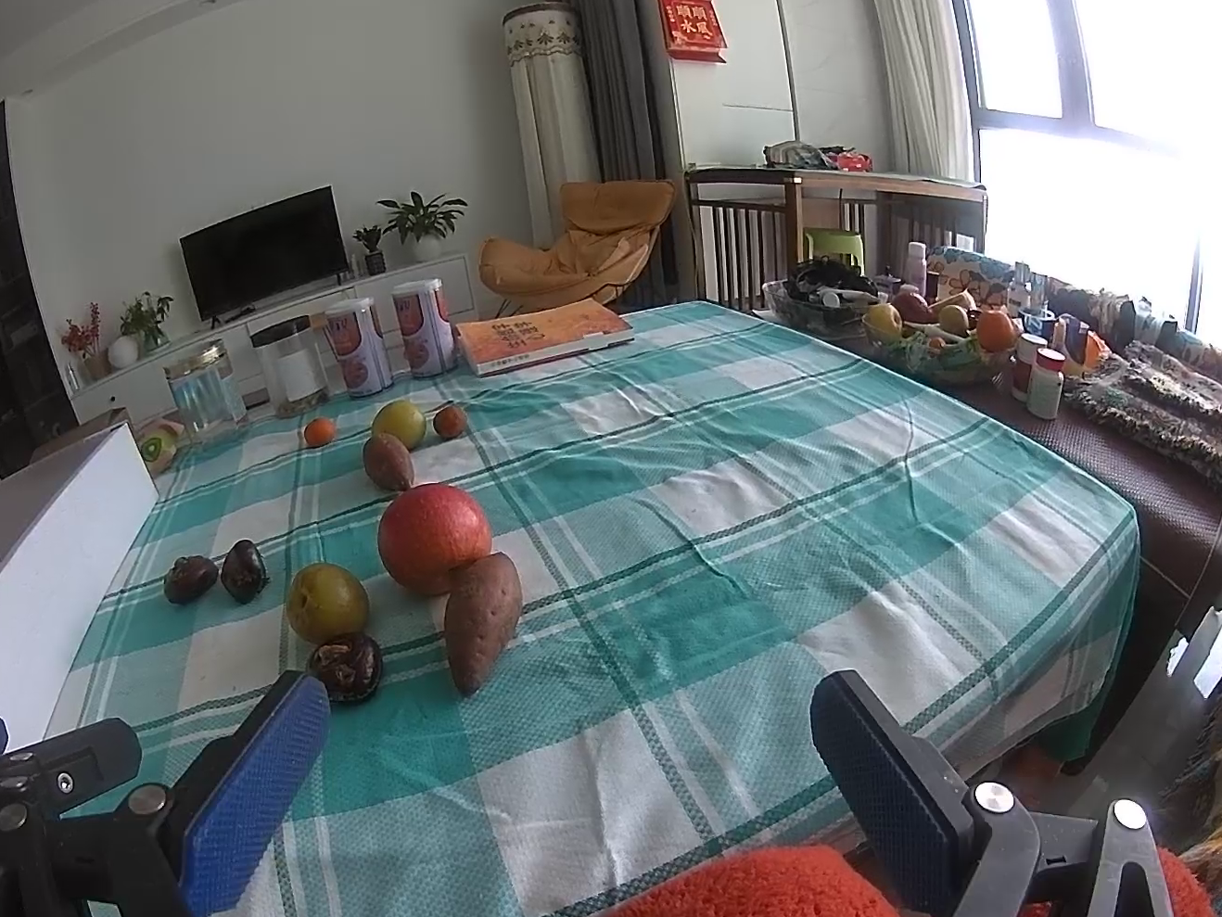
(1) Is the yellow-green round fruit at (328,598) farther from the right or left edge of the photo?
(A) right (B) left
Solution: (A)
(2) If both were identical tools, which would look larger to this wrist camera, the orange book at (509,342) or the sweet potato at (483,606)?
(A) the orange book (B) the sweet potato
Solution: (B)
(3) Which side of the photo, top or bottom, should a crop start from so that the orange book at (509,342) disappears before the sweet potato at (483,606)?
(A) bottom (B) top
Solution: (B)
